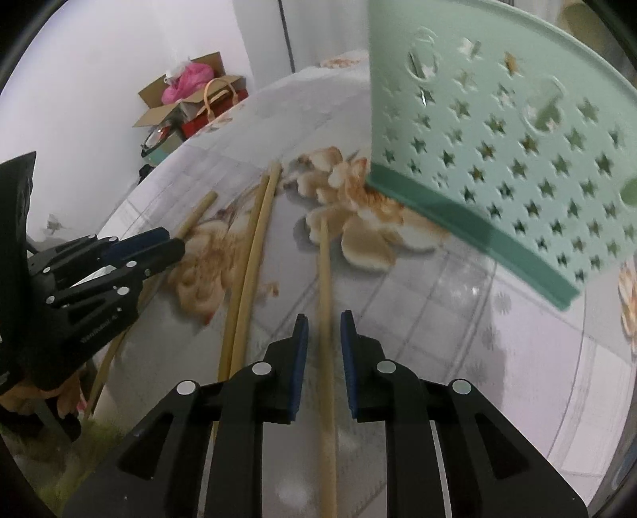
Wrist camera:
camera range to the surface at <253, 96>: 301 mm.
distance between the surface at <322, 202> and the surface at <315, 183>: 22 mm.
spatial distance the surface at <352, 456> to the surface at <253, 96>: 427 mm.
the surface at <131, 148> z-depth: 931 mm.
